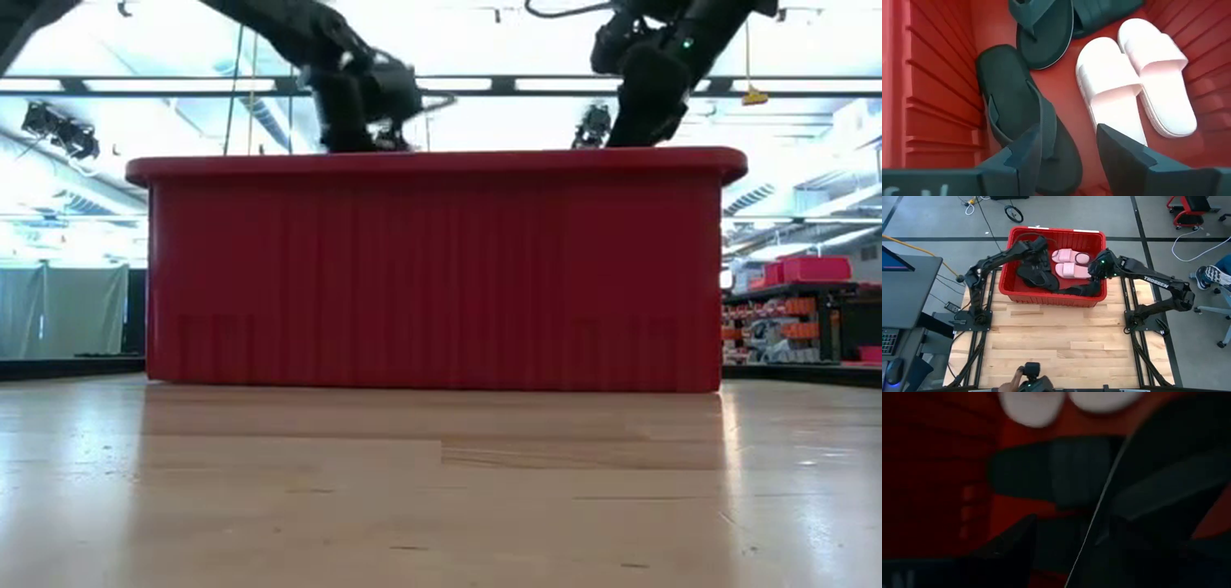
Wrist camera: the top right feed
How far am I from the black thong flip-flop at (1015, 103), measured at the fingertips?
20.3 centimetres in a straight line.

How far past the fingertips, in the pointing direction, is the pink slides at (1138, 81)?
Around 19.0 centimetres forward.

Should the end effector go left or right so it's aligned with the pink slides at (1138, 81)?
Right, that's it.

